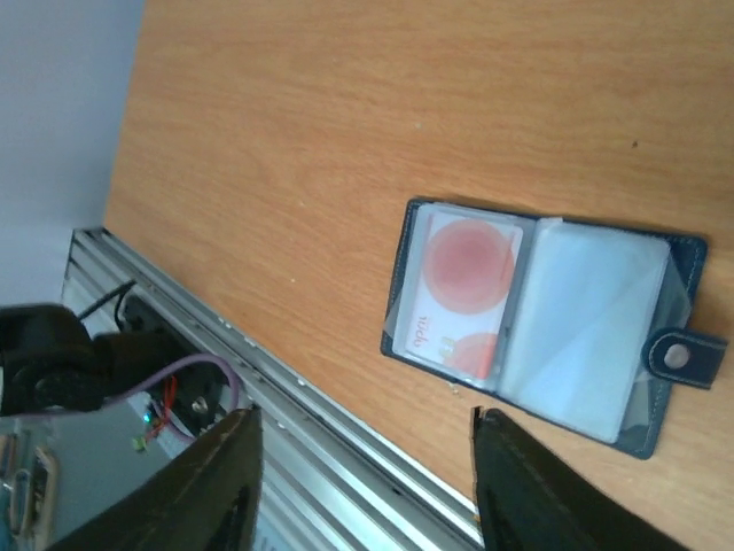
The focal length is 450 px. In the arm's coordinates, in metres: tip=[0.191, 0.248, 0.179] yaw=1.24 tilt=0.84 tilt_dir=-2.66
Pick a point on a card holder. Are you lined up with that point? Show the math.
Card holder: pixel (556, 316)
Spot straight below the gripper: (574, 362)
Gap right in the picture ≈ -0.007 m
Gap up in the picture ≈ 0.022 m
Picture right, in the arm's axes = (cos(yaw), sin(yaw)) = (cos(1.24), sin(1.24)) = (0.325, 0.946)
Picture up, in the arm's axes = (-sin(yaw), cos(yaw)) = (-0.946, 0.325)
Move = gap right × picture right + gap up × picture up = -0.007 × (0.325, 0.946) + 0.022 × (-0.946, 0.325) = (-0.023, 0.001) m
Goal = tip + move = (0.191, 0.248) + (-0.023, 0.001) = (0.168, 0.249) m
Length of the move = √((-0.023)² + 0.001²) = 0.023 m
Lined up (within 0.02 m)? 0.023 ≥ 0.02, so no
